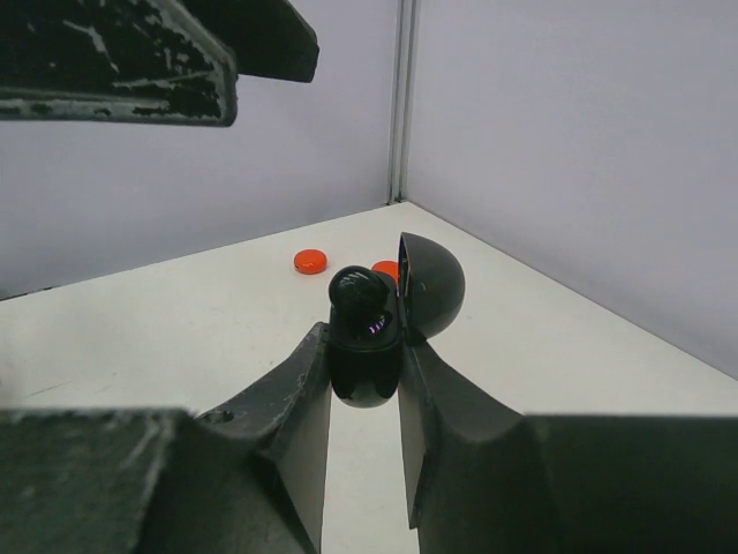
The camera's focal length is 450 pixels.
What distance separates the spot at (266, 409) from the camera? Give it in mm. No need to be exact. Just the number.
79
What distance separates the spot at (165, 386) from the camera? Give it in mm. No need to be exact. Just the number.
461
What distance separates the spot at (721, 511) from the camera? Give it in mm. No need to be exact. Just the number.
31
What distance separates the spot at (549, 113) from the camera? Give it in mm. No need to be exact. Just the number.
629
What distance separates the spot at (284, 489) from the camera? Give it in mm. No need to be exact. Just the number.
60
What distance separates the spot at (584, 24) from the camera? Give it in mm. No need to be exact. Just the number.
556
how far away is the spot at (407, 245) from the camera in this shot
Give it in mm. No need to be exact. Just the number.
130
